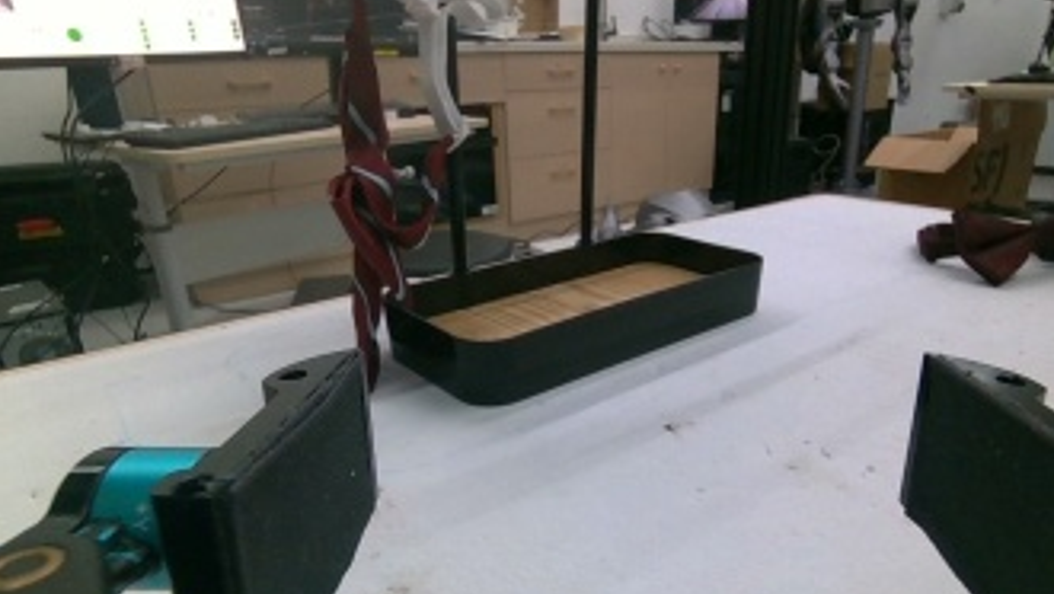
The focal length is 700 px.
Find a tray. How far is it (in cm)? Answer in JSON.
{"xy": [499, 349], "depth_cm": 28.8}
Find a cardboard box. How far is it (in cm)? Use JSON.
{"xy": [953, 167], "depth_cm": 204.1}
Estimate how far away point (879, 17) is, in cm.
299.8
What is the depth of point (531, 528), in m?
0.223
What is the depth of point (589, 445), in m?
0.271
